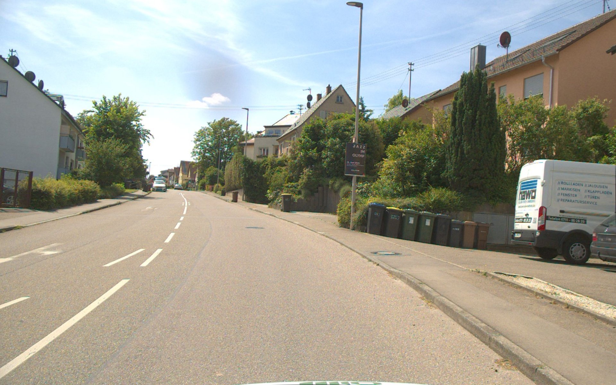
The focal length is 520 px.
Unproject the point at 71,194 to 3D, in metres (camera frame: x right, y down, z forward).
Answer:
(-13.15, 0.27, 28.21)

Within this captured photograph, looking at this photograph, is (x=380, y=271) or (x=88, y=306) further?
(x=380, y=271)

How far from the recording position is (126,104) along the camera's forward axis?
51.3 m

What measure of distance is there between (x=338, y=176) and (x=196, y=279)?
24.2 m

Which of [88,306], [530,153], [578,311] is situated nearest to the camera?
[578,311]

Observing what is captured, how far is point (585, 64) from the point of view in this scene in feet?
85.3

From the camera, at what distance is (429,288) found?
7995mm

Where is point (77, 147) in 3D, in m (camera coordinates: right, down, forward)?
(-26.39, -4.46, 58.13)

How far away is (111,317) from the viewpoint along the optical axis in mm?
6477

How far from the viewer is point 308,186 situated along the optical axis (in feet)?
111

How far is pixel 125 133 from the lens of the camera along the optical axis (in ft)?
165

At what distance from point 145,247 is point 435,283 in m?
8.74

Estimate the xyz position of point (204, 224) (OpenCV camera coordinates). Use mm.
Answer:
(-4767, 1447, 22738)

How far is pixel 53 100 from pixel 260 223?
3669 centimetres

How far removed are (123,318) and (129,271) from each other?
3862 millimetres

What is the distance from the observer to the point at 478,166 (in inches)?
751

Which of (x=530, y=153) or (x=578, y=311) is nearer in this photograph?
(x=578, y=311)

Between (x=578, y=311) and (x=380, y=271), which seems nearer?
(x=578, y=311)

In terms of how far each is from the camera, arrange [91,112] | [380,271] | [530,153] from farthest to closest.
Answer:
[91,112] → [530,153] → [380,271]

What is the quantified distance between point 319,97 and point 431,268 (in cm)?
5500

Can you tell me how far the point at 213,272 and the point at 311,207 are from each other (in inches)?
937

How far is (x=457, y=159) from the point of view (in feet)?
64.2

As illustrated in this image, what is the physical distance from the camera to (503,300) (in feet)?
23.1
